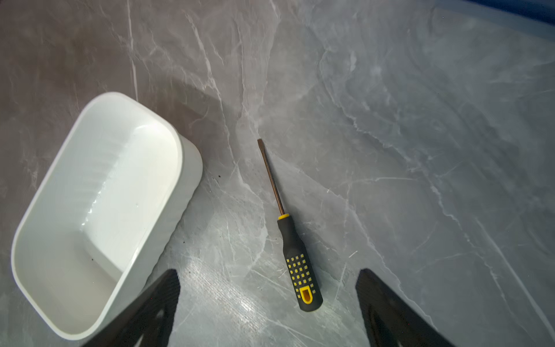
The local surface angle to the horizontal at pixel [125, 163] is 3°.
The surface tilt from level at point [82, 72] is 0°.
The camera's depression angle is 78°.
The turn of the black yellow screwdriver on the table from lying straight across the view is 70°.
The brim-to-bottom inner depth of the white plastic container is 0.062 metres.
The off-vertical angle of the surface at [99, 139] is 9°.
